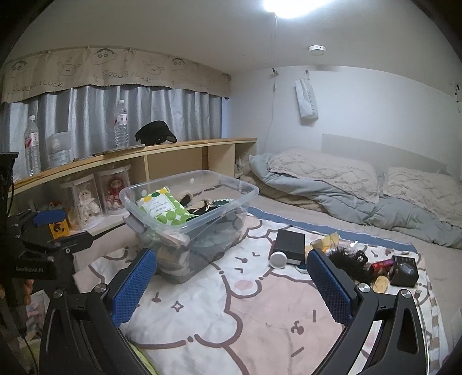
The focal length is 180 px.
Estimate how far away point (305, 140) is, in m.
1.26
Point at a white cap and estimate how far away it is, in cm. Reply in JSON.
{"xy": [278, 258], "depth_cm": 47.4}
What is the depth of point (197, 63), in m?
1.08
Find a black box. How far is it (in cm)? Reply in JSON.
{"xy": [290, 244], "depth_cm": 51.0}
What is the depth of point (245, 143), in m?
1.54
